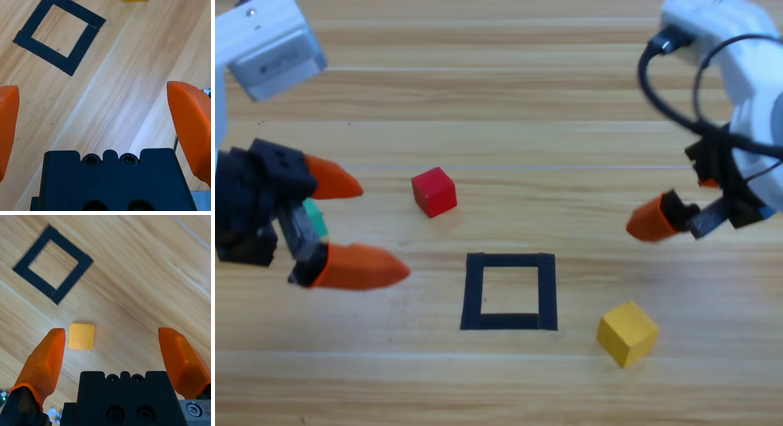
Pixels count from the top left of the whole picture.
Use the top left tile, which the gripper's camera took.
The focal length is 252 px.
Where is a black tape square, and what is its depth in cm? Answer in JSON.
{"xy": [77, 7], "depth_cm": 38.3}
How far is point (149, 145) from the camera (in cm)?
33.9
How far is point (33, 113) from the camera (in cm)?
34.9
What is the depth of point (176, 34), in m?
0.373
